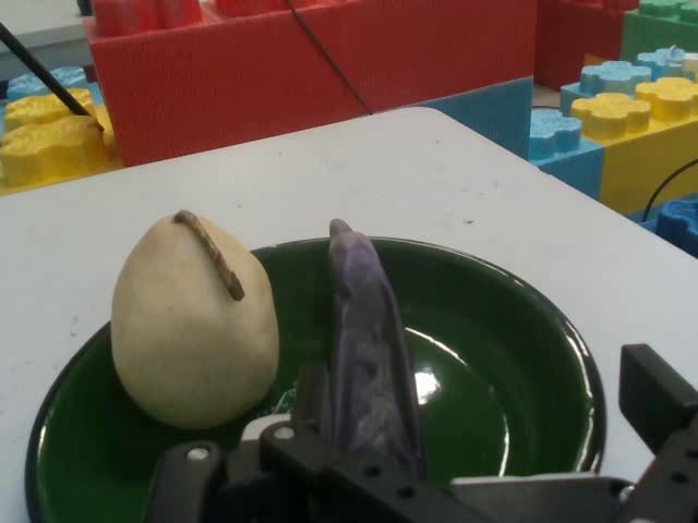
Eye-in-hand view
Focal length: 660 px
- farther from camera (the eggplant vs point (36, 56)): point (36, 56)
- distance camera to the pale yellow pear-shaped toy (cm): 25
- deeper of the green plate @ (524, 328) and point (285, 117): point (285, 117)
